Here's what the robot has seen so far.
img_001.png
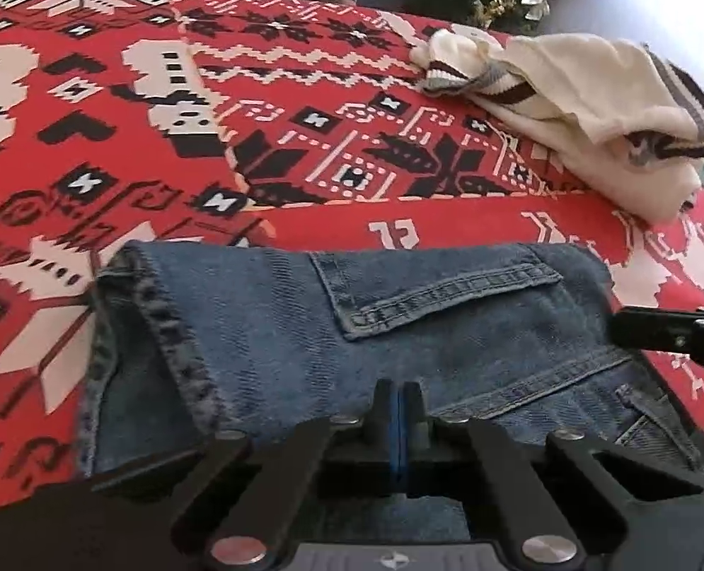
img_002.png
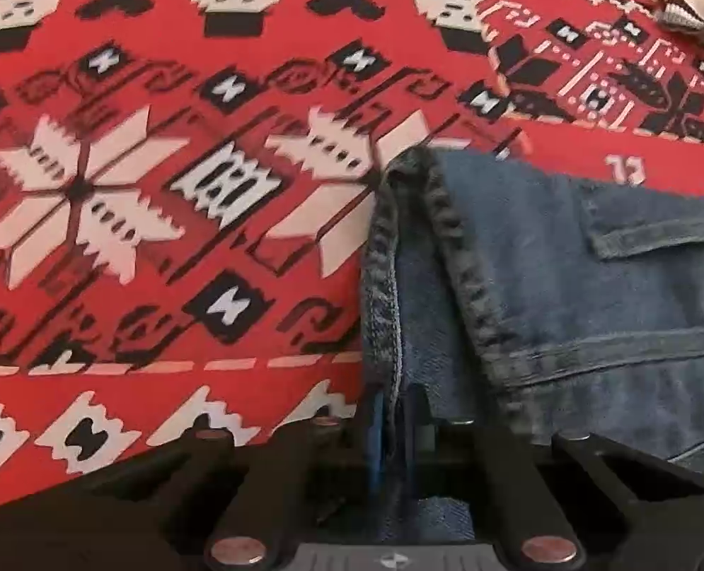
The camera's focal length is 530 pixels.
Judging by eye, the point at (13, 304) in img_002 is 0.179 m from the camera.
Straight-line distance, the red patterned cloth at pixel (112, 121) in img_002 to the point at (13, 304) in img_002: 0.093 m.
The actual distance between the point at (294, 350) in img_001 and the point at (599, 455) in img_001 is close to 0.110 m.
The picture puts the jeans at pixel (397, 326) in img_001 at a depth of 0.194 m.
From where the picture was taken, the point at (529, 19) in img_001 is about 1.387 m away.
